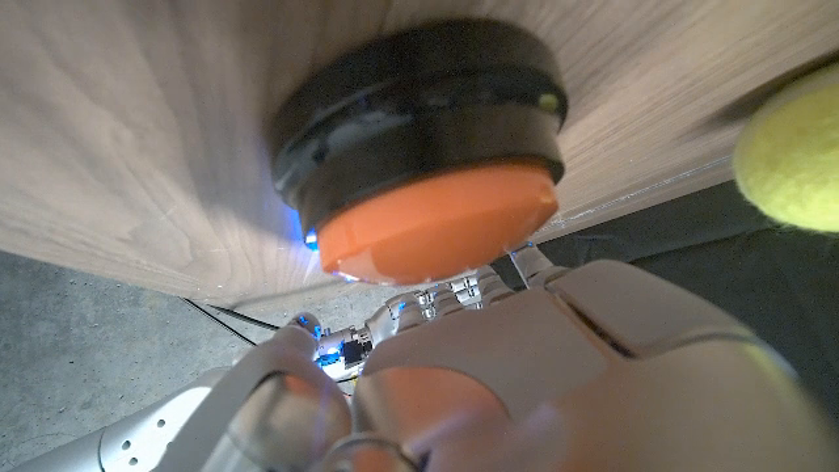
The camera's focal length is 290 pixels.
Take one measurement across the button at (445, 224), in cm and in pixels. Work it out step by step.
Real size ~ 6.0 cm
Opposite edges: (321, 266), (554, 189)
Size in the image = sqrt((554 - 321)**2 + (266 - 189)**2) = 245 px
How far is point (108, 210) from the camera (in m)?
0.09
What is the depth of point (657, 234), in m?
0.56
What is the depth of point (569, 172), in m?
0.19
